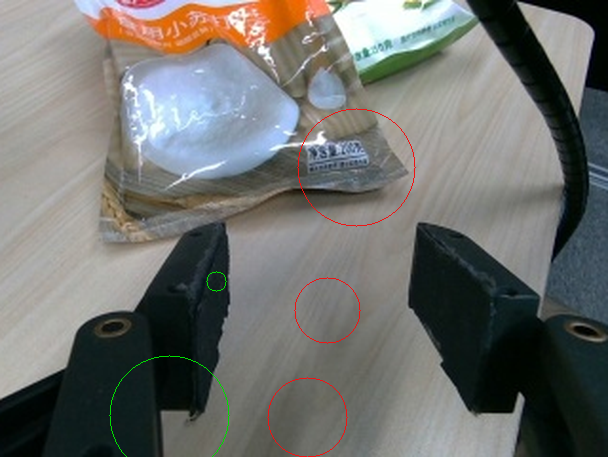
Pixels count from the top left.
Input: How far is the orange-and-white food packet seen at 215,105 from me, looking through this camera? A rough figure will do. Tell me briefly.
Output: 20 centimetres or so.
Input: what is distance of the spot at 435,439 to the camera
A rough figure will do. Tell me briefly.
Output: Looks like 15 centimetres.
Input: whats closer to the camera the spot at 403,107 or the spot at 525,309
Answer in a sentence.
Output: It's the spot at 525,309.
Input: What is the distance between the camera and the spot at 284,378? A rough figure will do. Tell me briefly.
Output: Depth: 16 centimetres.
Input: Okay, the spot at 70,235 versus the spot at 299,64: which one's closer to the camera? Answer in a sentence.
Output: The spot at 70,235 is nearer the lens.
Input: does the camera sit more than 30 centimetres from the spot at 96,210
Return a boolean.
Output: False
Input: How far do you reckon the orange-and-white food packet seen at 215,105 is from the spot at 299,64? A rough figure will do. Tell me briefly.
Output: Just about 6 centimetres.
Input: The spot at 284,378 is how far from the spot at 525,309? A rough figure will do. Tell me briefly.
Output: Estimated: 11 centimetres.
